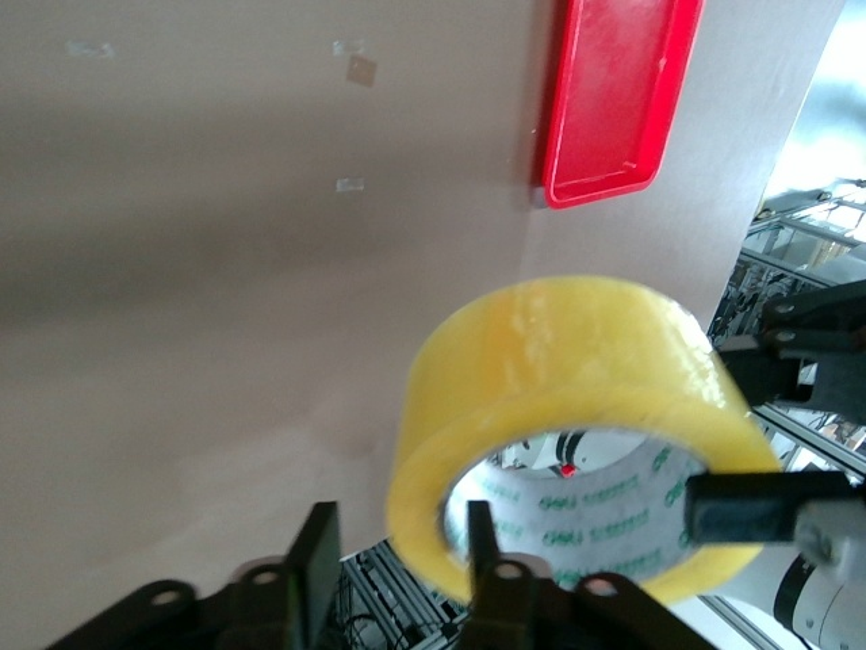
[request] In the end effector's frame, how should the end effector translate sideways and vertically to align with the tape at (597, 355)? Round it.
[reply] Right by 0.06 meters, up by 0.05 meters.
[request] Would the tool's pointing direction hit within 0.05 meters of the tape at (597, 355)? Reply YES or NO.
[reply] NO.
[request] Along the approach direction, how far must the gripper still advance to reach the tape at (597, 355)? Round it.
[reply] About 0.01 meters.
